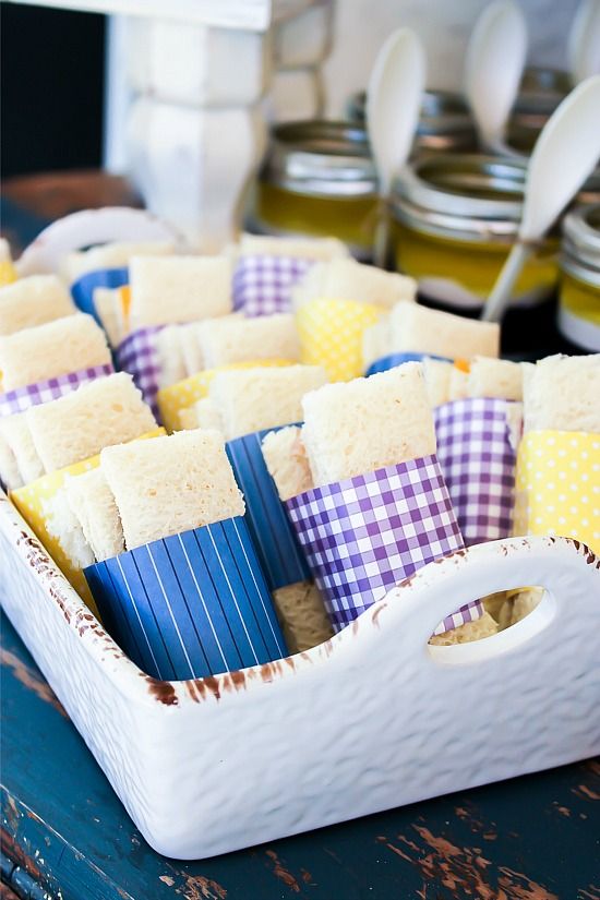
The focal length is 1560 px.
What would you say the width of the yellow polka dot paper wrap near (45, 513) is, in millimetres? That'd be about 47 mm.
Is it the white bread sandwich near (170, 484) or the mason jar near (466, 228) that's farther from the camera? The mason jar lies farther out.
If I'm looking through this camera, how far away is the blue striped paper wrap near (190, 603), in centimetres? Close to 50.2 cm.
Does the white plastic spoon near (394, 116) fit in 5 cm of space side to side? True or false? True.
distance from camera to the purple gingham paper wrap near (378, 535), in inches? That's 20.5 in.
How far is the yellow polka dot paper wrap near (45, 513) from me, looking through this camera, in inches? That's 21.3 in.
